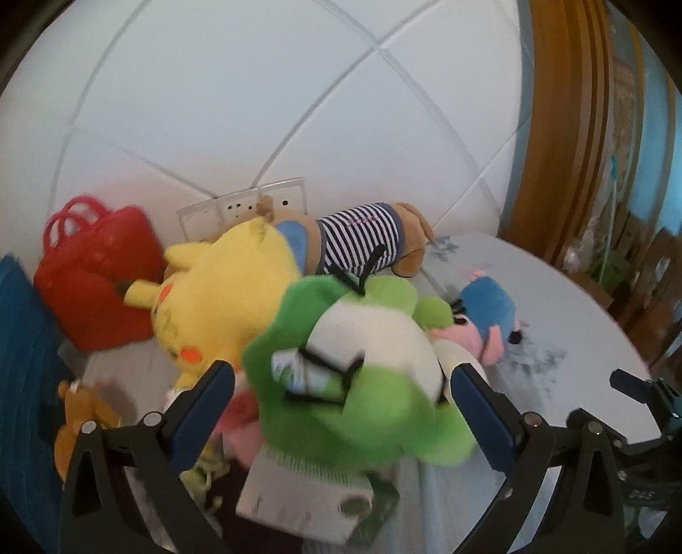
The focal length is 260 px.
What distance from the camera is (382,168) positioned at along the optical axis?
50.1cm

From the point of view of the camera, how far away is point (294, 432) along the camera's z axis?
0.701ft

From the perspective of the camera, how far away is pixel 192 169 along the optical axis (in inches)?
14.99

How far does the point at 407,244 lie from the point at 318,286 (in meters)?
0.27

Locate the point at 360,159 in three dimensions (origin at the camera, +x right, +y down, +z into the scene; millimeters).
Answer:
(39, -252, 475)

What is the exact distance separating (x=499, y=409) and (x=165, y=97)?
542 millimetres

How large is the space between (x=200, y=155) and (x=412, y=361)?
1.498 ft

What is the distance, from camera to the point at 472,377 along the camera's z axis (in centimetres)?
9.2

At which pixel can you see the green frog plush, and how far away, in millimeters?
(354, 383), 146 millimeters

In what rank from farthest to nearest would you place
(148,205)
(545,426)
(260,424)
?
(148,205) → (260,424) → (545,426)

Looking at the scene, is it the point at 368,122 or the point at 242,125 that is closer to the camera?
the point at 242,125

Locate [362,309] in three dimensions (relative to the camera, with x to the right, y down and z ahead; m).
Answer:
(0.015, 0.016, 0.186)

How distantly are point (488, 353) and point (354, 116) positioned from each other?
457mm

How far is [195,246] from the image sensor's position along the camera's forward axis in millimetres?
276

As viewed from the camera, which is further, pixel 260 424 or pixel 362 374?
pixel 260 424

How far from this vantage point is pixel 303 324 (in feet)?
0.76

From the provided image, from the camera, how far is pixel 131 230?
30.8cm

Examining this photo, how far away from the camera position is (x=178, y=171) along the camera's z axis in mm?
371
